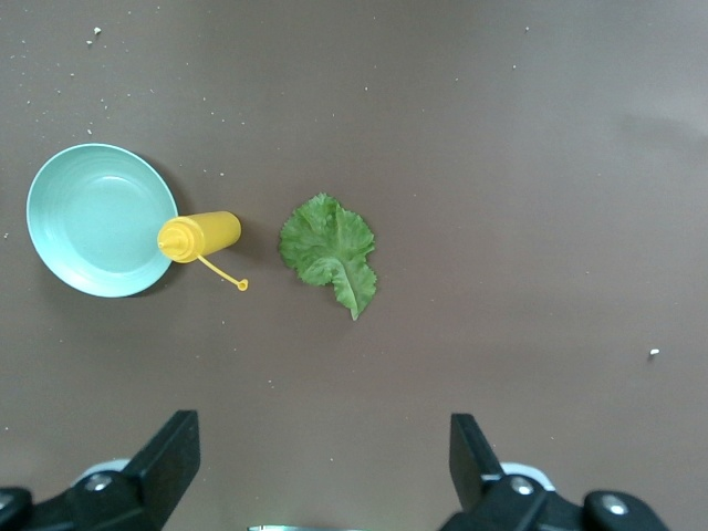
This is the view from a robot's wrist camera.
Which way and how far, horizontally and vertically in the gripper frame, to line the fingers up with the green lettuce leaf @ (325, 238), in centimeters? Left by 2.6cm / up by 5.1cm
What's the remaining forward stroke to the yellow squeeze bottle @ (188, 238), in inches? About 10.7in
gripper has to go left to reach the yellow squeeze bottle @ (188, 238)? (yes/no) Yes
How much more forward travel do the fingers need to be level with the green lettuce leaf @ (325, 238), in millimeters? About 410mm
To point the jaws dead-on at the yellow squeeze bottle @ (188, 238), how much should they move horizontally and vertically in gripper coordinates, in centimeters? Left by 15.5cm / up by 5.8cm
